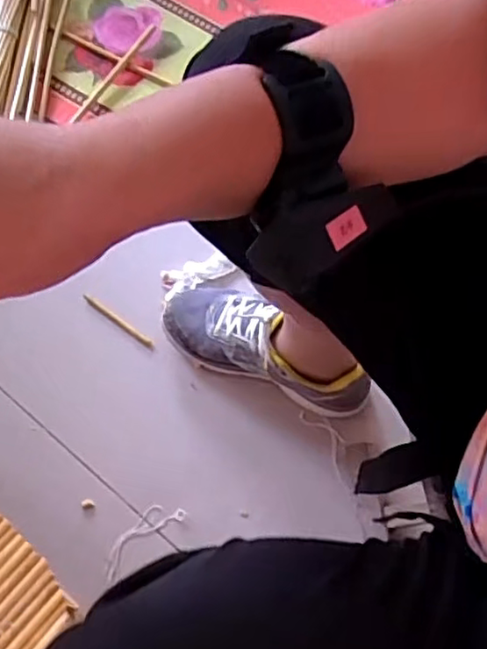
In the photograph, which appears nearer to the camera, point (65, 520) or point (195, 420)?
point (65, 520)

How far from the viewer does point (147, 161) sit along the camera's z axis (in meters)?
0.223

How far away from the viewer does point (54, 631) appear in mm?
427

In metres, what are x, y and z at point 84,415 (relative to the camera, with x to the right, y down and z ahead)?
(-0.186, 0.106, 0.732)

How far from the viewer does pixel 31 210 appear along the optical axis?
197 mm

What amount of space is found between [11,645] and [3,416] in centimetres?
33.0

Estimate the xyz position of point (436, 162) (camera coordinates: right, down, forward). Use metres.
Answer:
(0.098, -0.083, 0.325)

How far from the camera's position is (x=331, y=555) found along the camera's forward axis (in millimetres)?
371

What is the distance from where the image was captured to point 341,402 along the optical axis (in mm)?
712

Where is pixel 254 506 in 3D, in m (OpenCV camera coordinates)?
(0.012, 0.201, 0.707)

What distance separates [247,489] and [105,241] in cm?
54.4

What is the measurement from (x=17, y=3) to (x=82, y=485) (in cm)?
68.4

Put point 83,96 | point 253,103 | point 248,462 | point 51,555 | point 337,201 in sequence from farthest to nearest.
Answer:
point 83,96 → point 248,462 → point 51,555 → point 337,201 → point 253,103

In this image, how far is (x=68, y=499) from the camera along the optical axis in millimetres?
686

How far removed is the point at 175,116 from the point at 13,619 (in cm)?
36.1

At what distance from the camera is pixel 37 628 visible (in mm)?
425

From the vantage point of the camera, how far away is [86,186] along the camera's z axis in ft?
0.676

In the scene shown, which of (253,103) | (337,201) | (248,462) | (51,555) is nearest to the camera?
(253,103)

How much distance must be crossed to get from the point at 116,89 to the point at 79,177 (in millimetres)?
727

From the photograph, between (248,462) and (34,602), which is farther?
(248,462)

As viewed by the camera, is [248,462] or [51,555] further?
[248,462]

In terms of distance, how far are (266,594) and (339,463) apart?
401mm

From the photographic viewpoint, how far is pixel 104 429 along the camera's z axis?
2.395 ft
